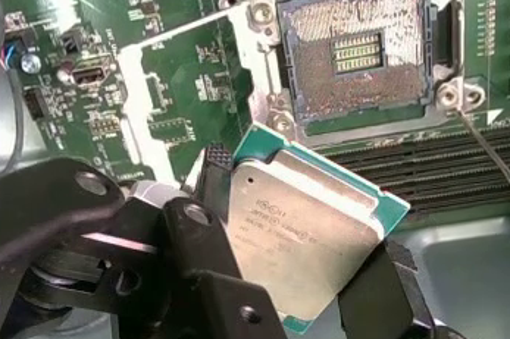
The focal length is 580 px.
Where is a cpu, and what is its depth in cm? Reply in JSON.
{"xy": [309, 234], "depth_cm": 14.9}
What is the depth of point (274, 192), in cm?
14.4
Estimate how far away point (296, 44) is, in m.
0.233
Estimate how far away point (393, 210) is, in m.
0.149
